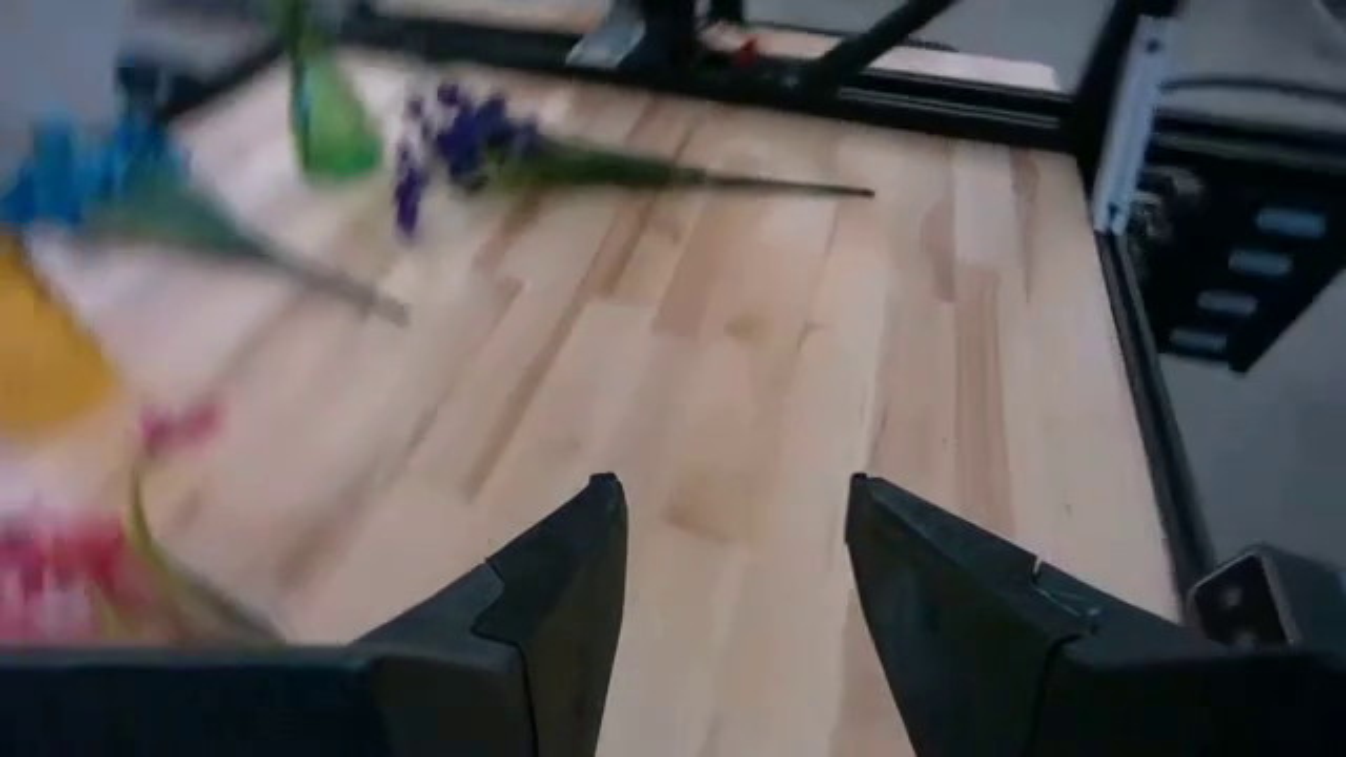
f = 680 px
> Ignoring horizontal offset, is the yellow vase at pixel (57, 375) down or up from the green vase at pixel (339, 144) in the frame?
down
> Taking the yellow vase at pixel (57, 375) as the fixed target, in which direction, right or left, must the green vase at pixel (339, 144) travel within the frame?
left
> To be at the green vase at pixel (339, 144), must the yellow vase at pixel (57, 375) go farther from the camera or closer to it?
farther
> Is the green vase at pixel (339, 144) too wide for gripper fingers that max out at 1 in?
yes
